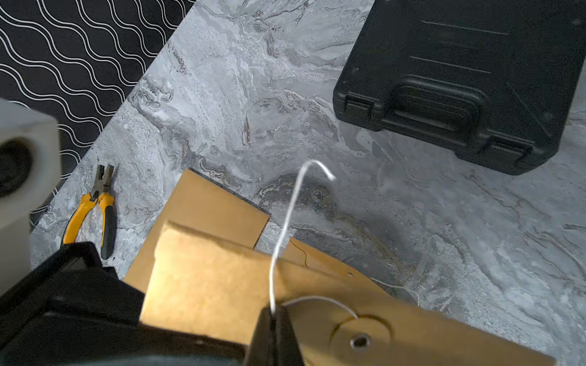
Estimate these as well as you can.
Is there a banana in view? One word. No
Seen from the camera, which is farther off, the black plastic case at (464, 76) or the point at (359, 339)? The more distant is the black plastic case.
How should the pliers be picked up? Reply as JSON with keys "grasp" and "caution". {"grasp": "close around the yellow-and-black handles", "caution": "keep clear of the metal jaws"}
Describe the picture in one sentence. A gripper holds a bent white wire above tan pieces on a grey marbled surface, with yellow-and-black pliers and a black plastic case nearby.
